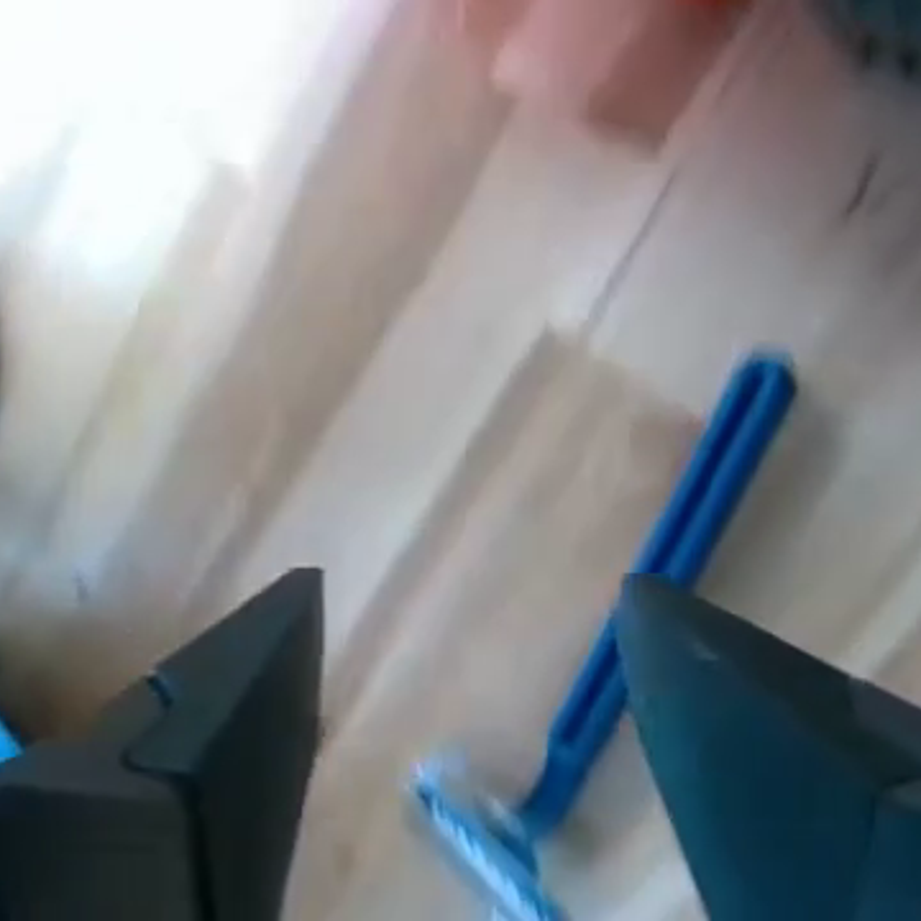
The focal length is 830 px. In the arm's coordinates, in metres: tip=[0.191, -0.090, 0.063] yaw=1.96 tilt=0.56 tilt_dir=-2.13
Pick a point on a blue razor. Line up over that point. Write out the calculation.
Blue razor: at (676, 543)
Spot straight below the gripper: (559, 586)
Gap right in the image ~ 0.025 m
Gap up in the image ~ 0.009 m
Image right, in the arm's axes = (cos(yaw), sin(yaw)) = (cos(1.96), sin(1.96)) = (-0.379, 0.925)
Image up, in the arm's axes = (-sin(yaw), cos(yaw)) = (-0.925, -0.379)
Move = gap right * image right + gap up * image up = 0.025 * (-0.379, 0.925) + 0.009 * (-0.925, -0.379) = (-0.018, 0.020) m
Goal = tip + move = (0.191, -0.090) + (-0.018, 0.020) = (0.173, -0.070) m
Distance to move = sqrt((-0.018)**2 + 0.020**2) = 0.027 m
Already lined up (within 0.02 m)? 0.027 >= 0.02, so no
